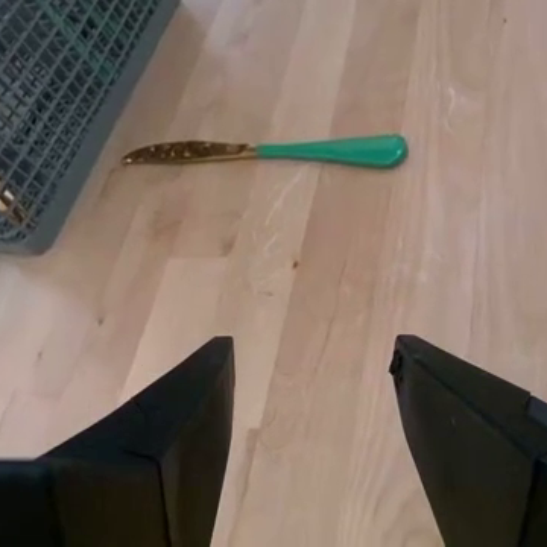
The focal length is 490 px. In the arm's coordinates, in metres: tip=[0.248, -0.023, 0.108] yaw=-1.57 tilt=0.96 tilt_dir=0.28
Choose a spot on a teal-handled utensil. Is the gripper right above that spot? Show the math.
Teal-handled utensil: pixel (379, 152)
Spot straight below the gripper: (400, 468)
Gap right in the image ≈ 0.014 m, ignoring height (the point only appears left of the landing spot because of the viewpoint)
Gap up in the image ≈ 0.172 m
Image right, in the arm's axes = (cos(yaw), sin(yaw)) = (cos(-1.57), sin(-1.57)) = (0.001, -1.000)
Image up, in the arm's axes = (-sin(yaw), cos(yaw)) = (1.000, 0.001)
Move = gap right × image right + gap up × image up = 0.014 × (0.001, -1.000) + 0.172 × (1.000, 0.001) = (0.172, -0.014) m
New position = tip + move = (0.248, -0.023) + (0.172, -0.014) = (0.420, -0.037) m
Length of the move = √(0.172² + (-0.014)²) = 0.173 m
Lined up (within 0.02 m)? 0.173 ≥ 0.02, so no
